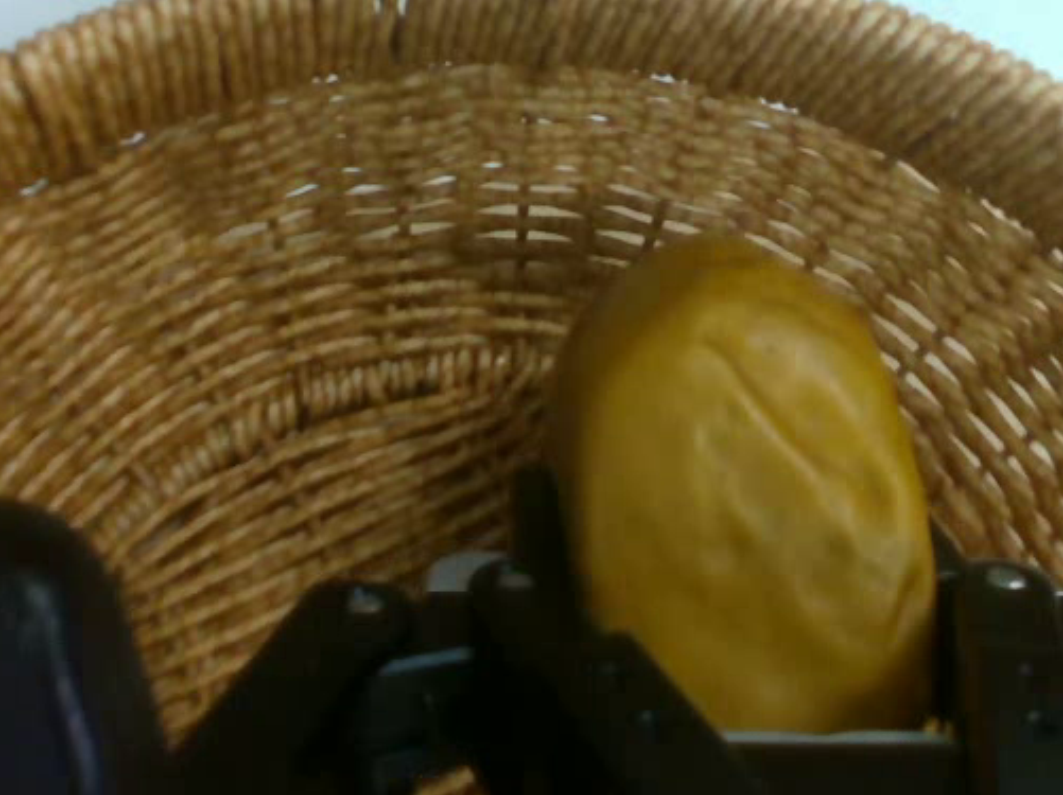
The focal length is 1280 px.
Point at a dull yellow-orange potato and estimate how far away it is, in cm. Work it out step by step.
Pixel: (741, 492)
Edges: (569, 537), (910, 456)
Span in the image = sqrt((910 - 569)^2 + (537 - 456)^2) = 350 px
Physical span ≈ 4.0 cm
Distance from the camera = focal length * physical span / span in the image = 1280 * 4.0 / 350 = 14.6 cm
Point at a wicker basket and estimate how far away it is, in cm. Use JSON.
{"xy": [215, 276], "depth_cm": 21.5}
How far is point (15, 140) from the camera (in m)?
0.178
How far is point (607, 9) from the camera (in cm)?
18.0
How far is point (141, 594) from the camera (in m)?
0.218
